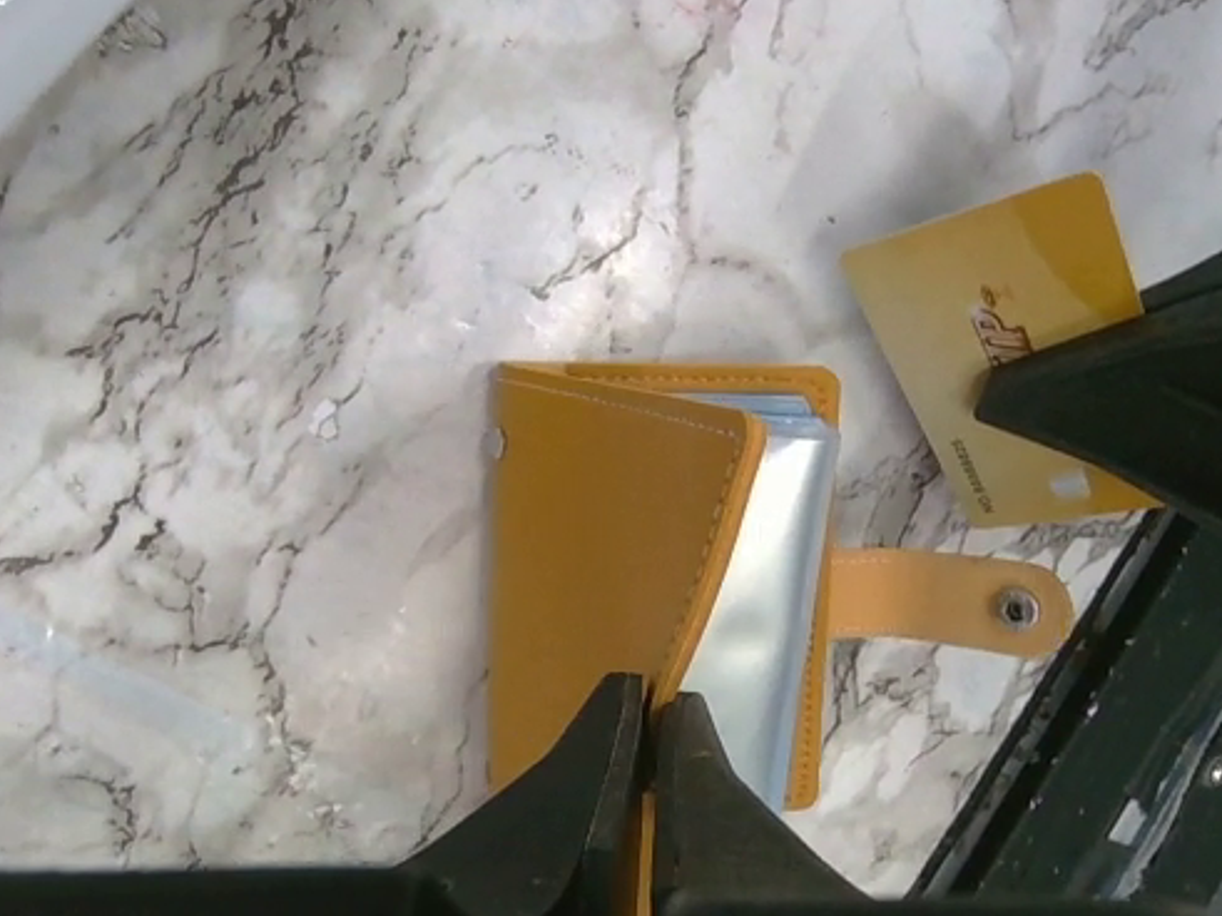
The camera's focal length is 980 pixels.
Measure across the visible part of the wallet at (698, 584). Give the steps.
Real span ≈ 12.0 cm
Edge pixels: (493, 580), (1066, 593)
Apparent span = √((1066 − 493)² + (593 − 580)²) = 573 px
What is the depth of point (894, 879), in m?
0.294
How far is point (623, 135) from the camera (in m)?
0.201
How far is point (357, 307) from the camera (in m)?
0.184
